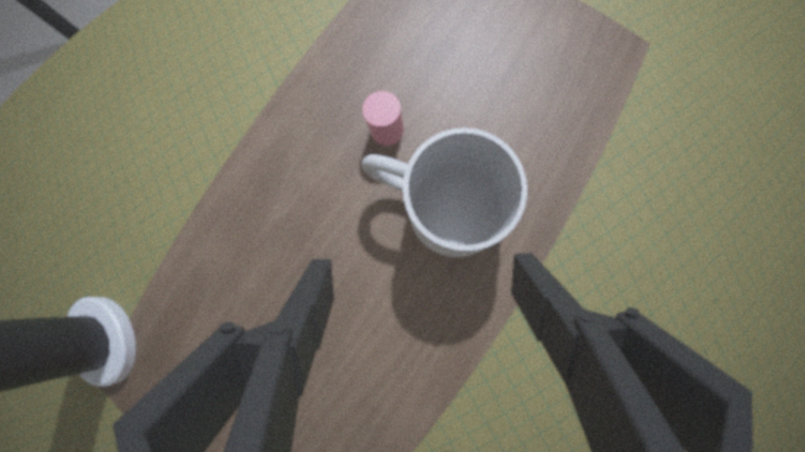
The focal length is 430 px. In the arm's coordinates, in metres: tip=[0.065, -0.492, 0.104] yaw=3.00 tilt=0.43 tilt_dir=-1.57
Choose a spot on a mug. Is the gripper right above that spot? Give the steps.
Mug: at (457, 189)
Going straight down, the gripper lands at: (425, 277)
Error right in the image: about 0.028 m
Error up in the image: about 0.070 m
Image right, in the arm's axes = (cos(yaw), sin(yaw)) = (cos(3.00), sin(3.00)) = (-0.990, 0.141)
Image up, in the arm's axes = (-sin(yaw), cos(yaw)) = (-0.141, -0.990)
Move = error right * image right + error up * image up = 0.028 * (-0.990, 0.141) + 0.070 * (-0.141, -0.990) = (-0.038, -0.065) m
Target = tip + move = (0.065, -0.492) + (-0.038, -0.065) = (0.027, -0.557) m
Length of the move = sqrt((-0.038)^2 + (-0.065)^2) = 0.075 m
Lined up (within 0.02 m)? 0.075 >= 0.02, so no
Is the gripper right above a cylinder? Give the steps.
Cylinder: at (384, 117)
Going straight down, the gripper lands at: (425, 277)
Error right in the image: about -0.026 m
Error up in the image: about 0.118 m
Image right, in the arm's axes = (cos(yaw), sin(yaw)) = (cos(3.00), sin(3.00)) = (-0.990, 0.141)
Image up, in the arm's axes = (-sin(yaw), cos(yaw)) = (-0.141, -0.990)
Move = error right * image right + error up * image up = -0.026 * (-0.990, 0.141) + 0.118 * (-0.141, -0.990) = (0.009, -0.120) m
Target = tip + move = (0.065, -0.492) + (0.009, -0.120) = (0.074, -0.612) m
Length of the move = sqrt(0.009^2 + (-0.120)^2) = 0.120 m
Lined up (within 0.02 m)? 0.120 >= 0.02, so no
